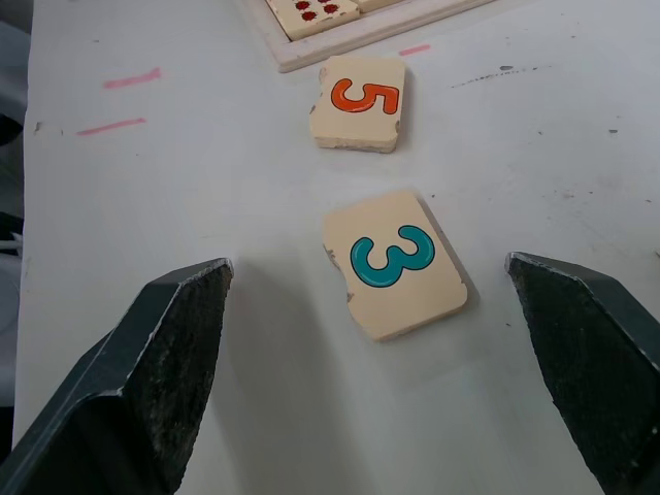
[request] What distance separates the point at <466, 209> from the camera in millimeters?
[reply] 112
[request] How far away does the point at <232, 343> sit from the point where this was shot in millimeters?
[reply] 99
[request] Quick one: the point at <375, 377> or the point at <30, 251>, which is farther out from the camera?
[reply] point at <30, 251>
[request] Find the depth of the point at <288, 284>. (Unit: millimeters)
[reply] 105
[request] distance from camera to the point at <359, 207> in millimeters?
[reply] 111
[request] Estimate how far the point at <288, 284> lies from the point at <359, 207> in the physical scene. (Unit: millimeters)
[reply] 28
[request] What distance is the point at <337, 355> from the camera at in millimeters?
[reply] 96
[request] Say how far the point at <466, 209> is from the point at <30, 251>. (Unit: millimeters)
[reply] 124
